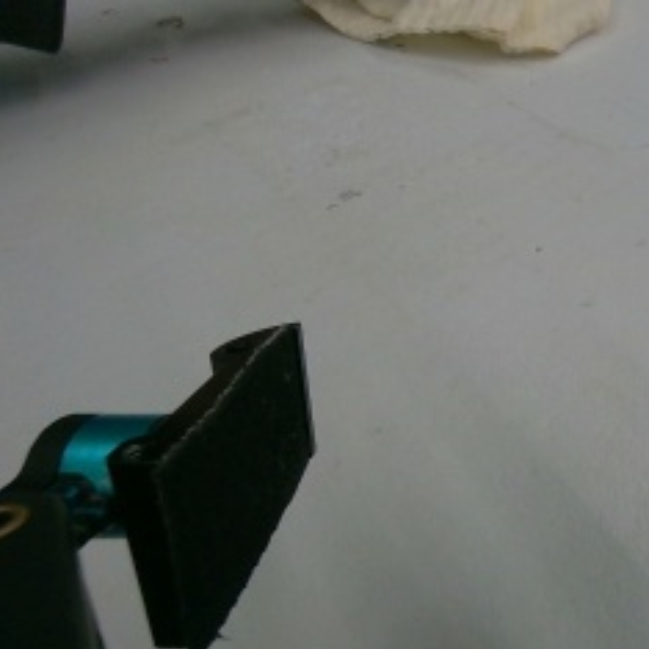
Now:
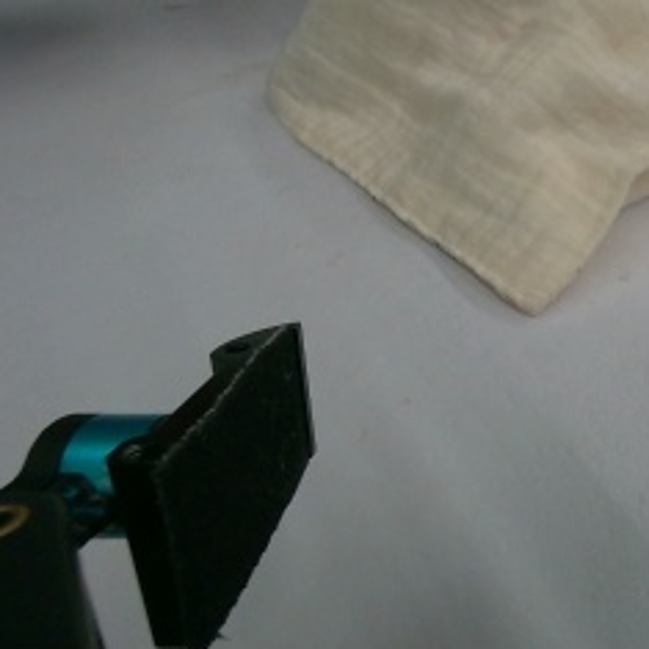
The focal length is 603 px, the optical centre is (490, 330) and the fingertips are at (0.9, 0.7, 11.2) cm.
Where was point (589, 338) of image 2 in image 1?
[556, 362]
